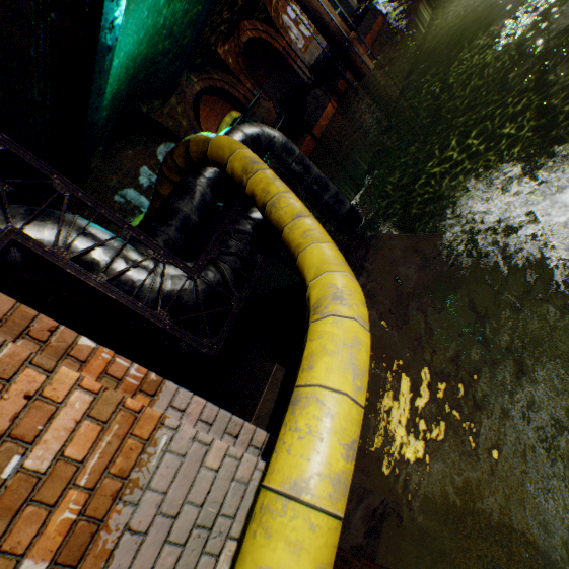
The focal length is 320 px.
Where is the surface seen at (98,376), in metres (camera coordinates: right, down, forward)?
(-0.90, 0.45, 1.57)

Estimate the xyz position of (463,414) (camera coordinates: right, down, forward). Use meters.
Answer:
(1.12, 0.81, 2.00)

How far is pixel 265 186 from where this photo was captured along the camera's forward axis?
349cm

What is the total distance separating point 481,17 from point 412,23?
184 inches

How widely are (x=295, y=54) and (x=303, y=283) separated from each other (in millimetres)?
20775

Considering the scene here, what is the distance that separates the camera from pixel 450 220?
11201 millimetres

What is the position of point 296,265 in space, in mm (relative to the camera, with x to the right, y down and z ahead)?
(108, -163, 2823)

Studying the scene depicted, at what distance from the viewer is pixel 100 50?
18.0ft

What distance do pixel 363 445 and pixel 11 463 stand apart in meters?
1.94

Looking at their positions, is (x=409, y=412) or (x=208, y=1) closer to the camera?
(x=409, y=412)

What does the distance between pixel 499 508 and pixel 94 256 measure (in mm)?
3484

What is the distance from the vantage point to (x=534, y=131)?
1073cm

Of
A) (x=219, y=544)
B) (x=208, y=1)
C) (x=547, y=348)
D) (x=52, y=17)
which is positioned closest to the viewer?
(x=219, y=544)

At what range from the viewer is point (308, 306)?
2.33 meters

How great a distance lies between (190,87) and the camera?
46.7ft

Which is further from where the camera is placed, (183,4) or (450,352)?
(183,4)

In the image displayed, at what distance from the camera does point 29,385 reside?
1.20 meters

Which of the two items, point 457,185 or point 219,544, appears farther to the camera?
point 457,185

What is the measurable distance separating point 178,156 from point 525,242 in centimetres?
431

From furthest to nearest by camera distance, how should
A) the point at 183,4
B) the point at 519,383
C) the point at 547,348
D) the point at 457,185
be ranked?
the point at 457,185, the point at 183,4, the point at 547,348, the point at 519,383

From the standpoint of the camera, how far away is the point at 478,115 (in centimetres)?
1413

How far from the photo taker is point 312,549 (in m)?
1.28

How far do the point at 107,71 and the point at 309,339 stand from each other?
22.9 feet
